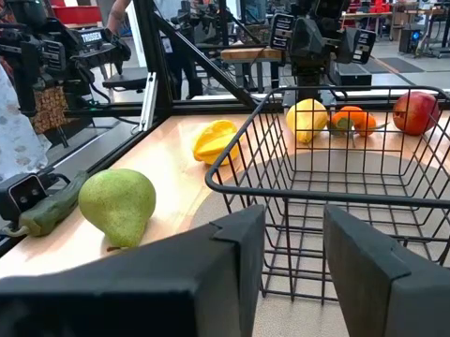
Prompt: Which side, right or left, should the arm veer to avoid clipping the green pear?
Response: Right.

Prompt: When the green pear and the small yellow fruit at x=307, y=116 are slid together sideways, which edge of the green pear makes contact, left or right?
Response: Right.

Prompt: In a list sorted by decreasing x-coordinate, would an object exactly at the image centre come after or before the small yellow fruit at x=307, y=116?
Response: After.

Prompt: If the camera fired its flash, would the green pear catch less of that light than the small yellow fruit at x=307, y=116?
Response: No.

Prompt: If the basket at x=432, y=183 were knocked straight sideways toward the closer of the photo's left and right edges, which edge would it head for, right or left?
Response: Right.

